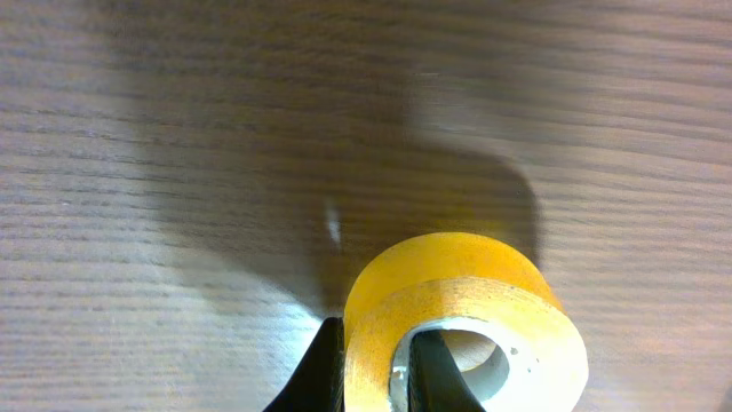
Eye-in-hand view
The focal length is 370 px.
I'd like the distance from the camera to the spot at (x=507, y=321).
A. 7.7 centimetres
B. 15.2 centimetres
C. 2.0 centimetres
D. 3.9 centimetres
A
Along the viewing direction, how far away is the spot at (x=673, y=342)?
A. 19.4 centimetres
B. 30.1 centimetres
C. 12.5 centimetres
C
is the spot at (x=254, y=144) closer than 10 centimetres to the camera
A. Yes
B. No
A
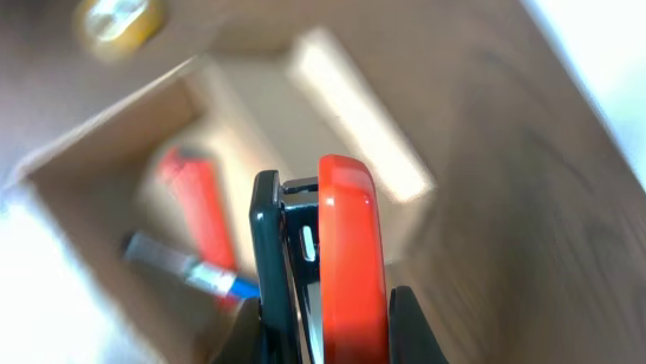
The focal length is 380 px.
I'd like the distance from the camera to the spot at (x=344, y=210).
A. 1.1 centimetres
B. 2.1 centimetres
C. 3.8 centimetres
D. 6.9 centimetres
D
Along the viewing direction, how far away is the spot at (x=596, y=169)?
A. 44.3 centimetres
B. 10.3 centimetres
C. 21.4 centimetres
A
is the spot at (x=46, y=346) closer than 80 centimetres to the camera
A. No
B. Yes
B
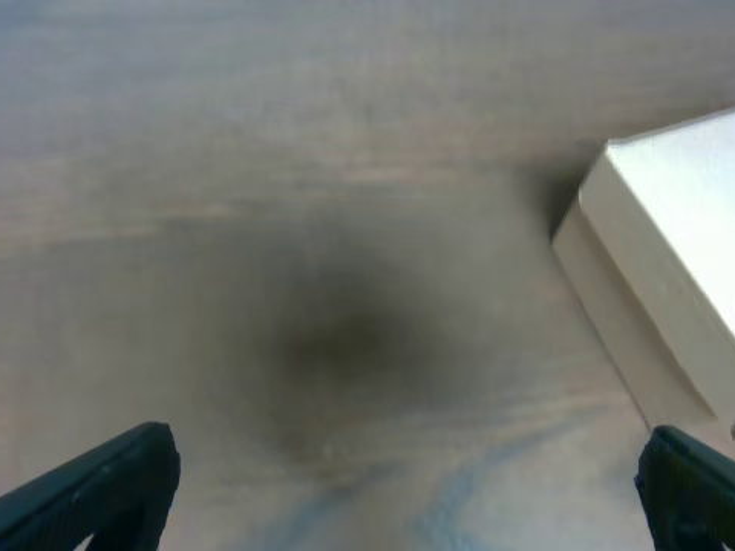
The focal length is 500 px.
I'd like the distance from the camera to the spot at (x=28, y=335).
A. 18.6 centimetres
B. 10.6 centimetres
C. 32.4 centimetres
C
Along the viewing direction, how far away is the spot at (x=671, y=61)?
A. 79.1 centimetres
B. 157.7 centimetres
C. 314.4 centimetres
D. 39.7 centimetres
D
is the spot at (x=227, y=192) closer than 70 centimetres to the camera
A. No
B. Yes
B
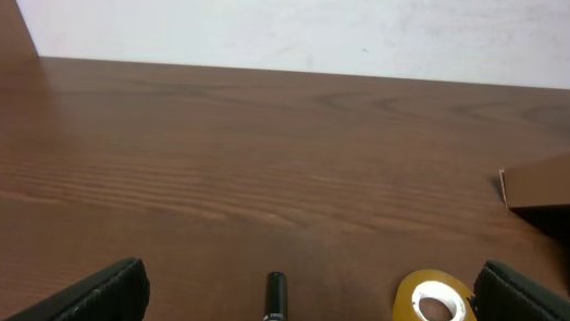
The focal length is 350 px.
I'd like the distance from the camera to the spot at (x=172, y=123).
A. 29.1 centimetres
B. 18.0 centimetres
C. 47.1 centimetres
C
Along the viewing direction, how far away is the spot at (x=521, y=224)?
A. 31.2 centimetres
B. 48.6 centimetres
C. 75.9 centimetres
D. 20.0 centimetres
A
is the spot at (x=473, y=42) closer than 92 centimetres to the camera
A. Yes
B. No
A
